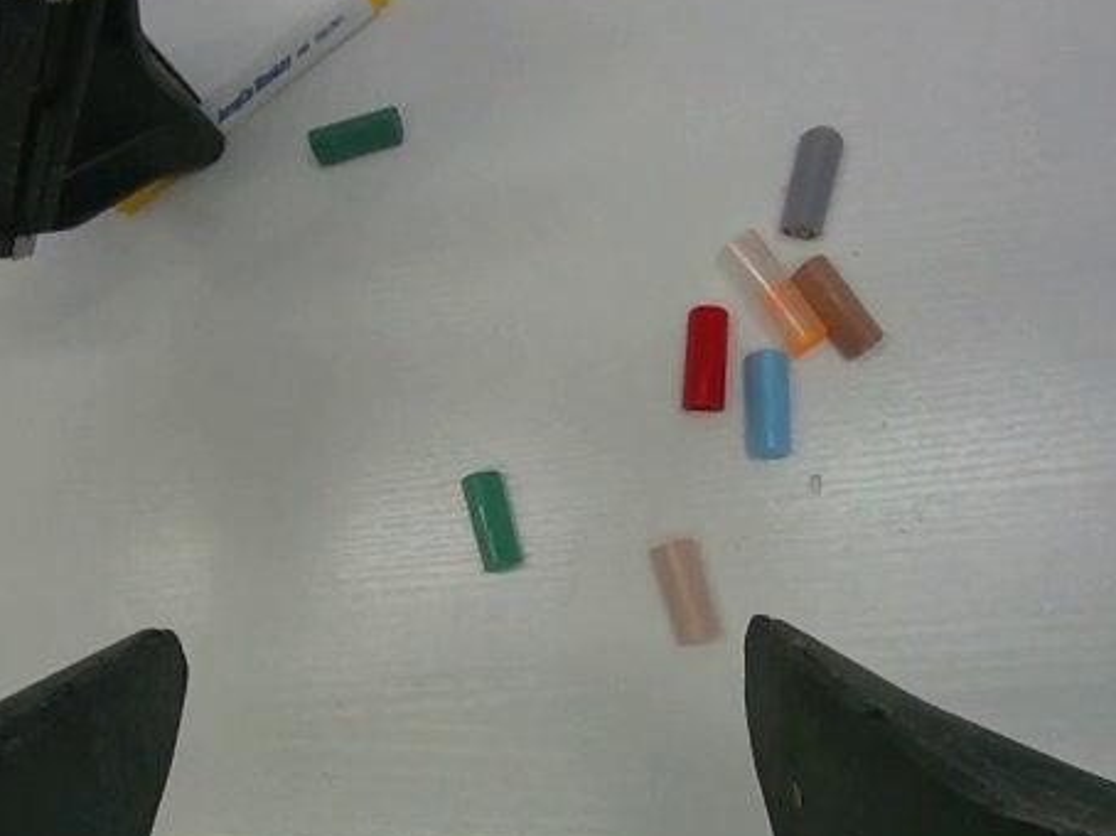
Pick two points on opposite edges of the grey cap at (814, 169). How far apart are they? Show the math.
Actual size ≈ 3.2 cm
Edge pixels: (798, 236), (825, 129)
Apparent size = √((825 - 798)² + (236 - 129)²) = 110 px
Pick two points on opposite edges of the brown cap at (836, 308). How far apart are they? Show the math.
Actual size ≈ 3.1 cm
Edge pixels: (804, 266), (868, 350)
Apparent size = √((868 - 804)² + (350 - 266)²) = 106 px
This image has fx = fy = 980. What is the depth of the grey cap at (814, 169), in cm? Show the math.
Distance from the camera = focal length · actual size / apparent size = 980 · 3.2 / 110 = 28.5 cm
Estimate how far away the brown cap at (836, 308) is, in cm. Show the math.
Distance from the camera = focal length · actual size / apparent size = 980 · 3.1 / 106 = 28.7 cm
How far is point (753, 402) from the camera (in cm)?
28.5
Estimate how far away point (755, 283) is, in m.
0.28
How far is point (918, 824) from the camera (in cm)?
8.9
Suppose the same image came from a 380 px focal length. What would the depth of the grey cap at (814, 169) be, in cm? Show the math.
Distance from the camera = focal length · actual size / apparent size = 380 · 3.2 / 110 = 11.1 cm
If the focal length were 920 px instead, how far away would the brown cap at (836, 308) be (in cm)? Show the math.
Distance from the camera = focal length · actual size / apparent size = 920 · 3.1 / 106 = 26.9 cm
